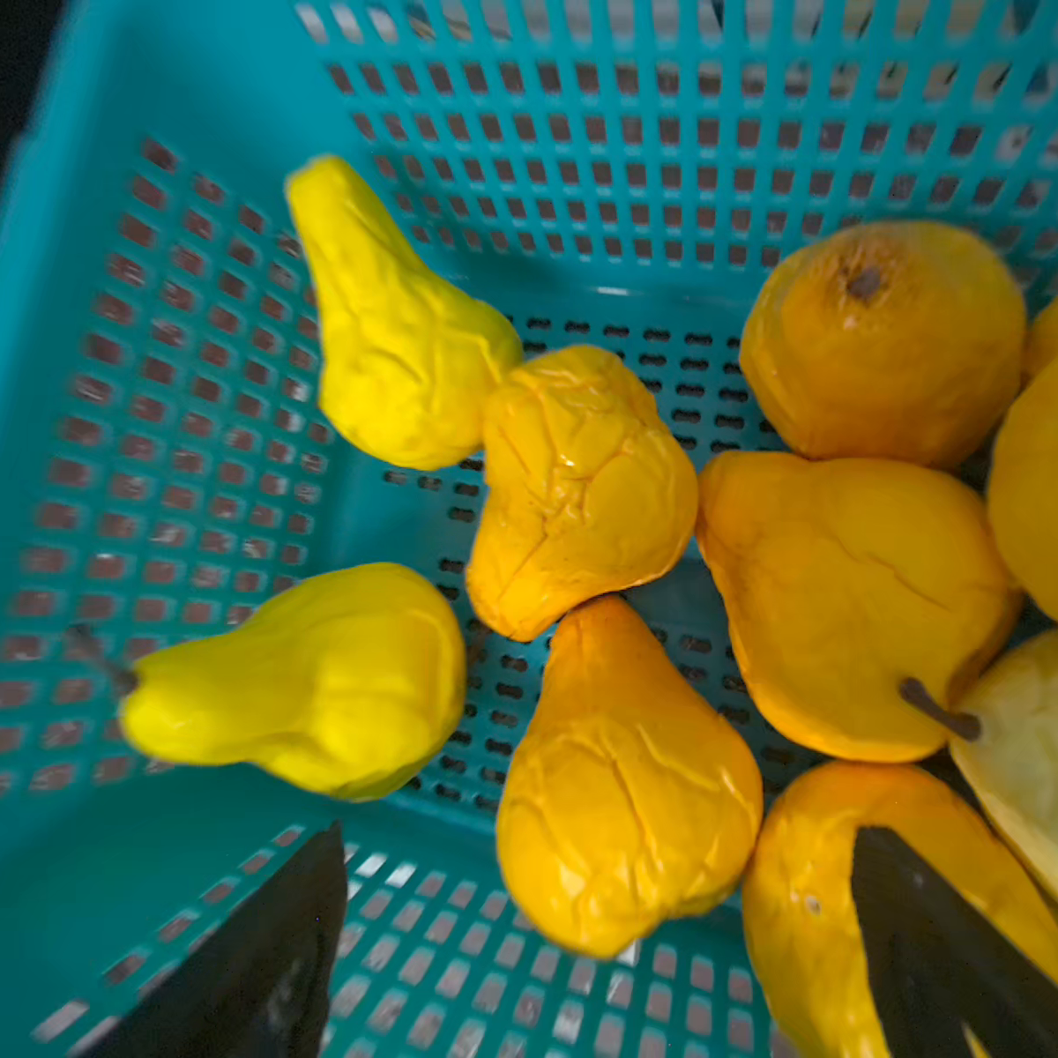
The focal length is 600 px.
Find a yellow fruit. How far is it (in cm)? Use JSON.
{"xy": [632, 806], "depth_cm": 13.6}
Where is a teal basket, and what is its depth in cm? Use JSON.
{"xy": [603, 156], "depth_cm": 17.3}
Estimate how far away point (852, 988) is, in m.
0.12
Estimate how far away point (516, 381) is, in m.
0.17
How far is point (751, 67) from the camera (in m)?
0.15
